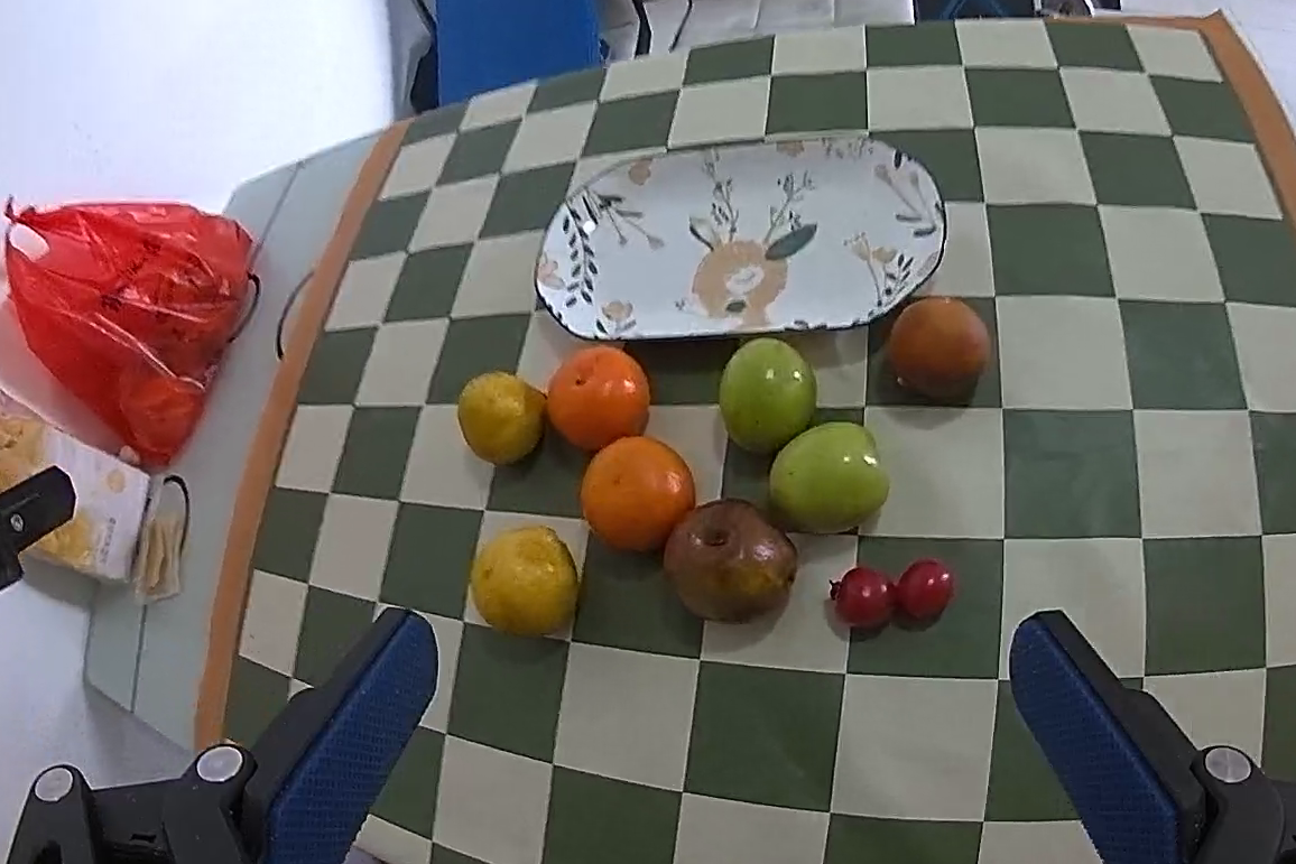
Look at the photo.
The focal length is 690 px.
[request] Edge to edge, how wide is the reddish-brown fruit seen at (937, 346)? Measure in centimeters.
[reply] about 5.5cm
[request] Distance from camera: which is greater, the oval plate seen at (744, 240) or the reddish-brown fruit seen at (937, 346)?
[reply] the oval plate
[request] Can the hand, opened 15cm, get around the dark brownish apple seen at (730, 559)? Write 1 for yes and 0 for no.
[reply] 1
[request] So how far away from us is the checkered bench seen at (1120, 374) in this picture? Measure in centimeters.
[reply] about 35.6cm
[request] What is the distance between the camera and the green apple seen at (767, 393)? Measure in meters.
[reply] about 0.359m
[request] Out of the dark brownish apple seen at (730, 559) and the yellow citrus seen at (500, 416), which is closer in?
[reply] the dark brownish apple
